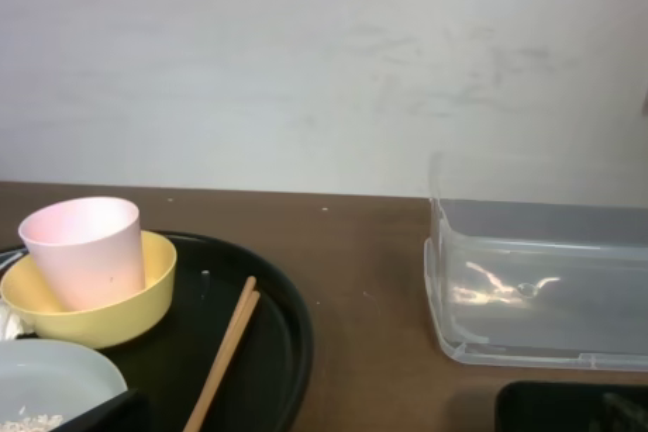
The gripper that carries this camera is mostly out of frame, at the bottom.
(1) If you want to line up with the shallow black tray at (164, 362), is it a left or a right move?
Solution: left
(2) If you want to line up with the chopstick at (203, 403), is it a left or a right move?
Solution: left
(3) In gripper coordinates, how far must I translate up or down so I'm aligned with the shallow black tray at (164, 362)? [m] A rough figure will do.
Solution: down: 0.14 m
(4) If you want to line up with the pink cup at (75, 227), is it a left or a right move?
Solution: left
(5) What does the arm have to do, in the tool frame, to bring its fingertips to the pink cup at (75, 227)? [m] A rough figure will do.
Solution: left: 0.23 m, then down: 0.06 m, then forward: 0.25 m
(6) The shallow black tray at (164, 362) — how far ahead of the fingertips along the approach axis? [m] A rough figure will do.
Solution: 0.20 m
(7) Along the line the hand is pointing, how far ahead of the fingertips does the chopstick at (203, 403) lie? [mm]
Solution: 145 mm
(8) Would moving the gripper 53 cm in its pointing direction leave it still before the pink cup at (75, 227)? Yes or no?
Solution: no
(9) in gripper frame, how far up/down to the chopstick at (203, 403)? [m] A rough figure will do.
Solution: down: 0.13 m
